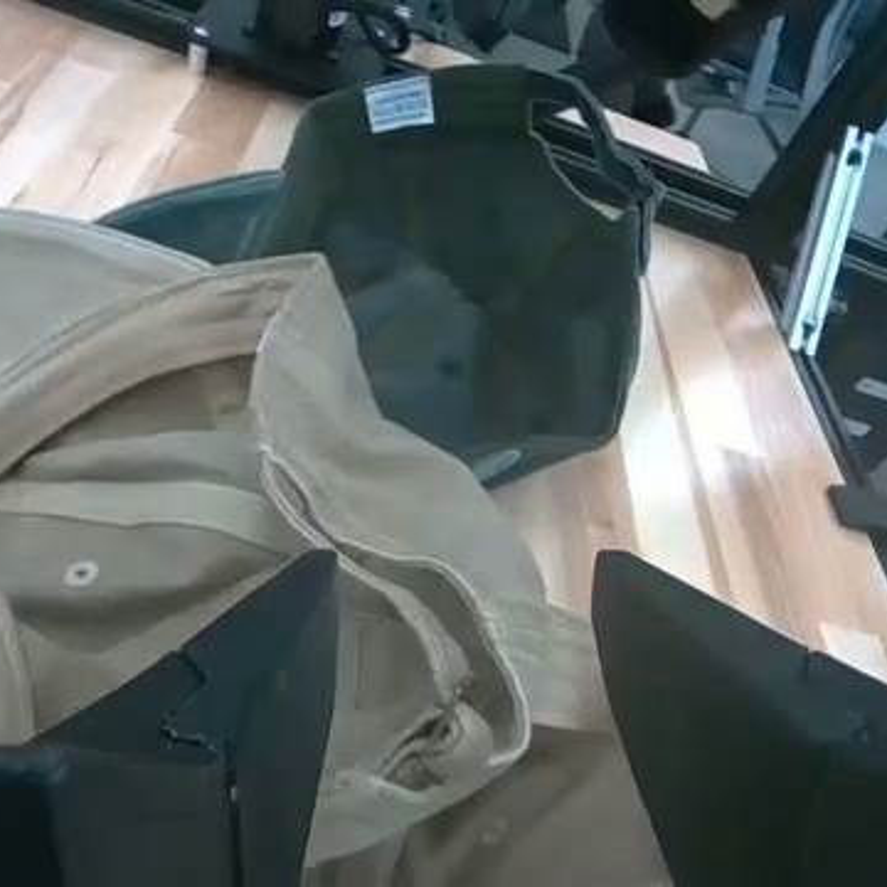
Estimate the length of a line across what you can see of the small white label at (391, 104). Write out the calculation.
Real size ≈ 3.1 cm
Endpoints: (367, 109), (432, 98)
Size in the image = √((432 - 367)² + (109 - 98)²) = 66 px
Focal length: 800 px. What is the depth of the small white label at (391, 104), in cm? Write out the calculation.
Depth = focal length × real size / size in the image = 800 × 3.1 / 66 = 37.6 cm
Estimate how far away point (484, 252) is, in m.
0.401
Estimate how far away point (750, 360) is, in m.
0.493
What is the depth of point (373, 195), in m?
0.391
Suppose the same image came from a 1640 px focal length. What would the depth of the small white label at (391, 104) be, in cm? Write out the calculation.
Depth = focal length × real size / size in the image = 1640 × 3.1 / 66 = 77.0 cm
